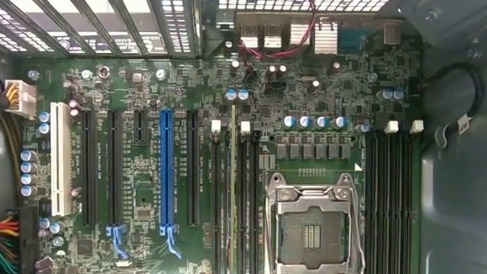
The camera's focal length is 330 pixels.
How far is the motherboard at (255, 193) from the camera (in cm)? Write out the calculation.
Actual size ≈ 32.1 cm
Endpoints: (25, 197), (419, 191)
Size in the image = √((419 − 25)² + (197 − 191)²) = 394 px
Distance from the camera = focal length × actual size / size in the image = 330 × 32.1 / 394 = 26.9 cm
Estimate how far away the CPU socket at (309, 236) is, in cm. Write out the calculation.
Actual size ≈ 7.6 cm
Endpoints: (266, 236), (358, 236)
Size in the image = 358 − 266 = 92 px
Distance from the camera = focal length × actual size / size in the image = 330 × 7.6 / 92 = 27.3 cm
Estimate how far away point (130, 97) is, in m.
0.26
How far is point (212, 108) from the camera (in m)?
0.27
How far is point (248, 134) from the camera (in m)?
0.25
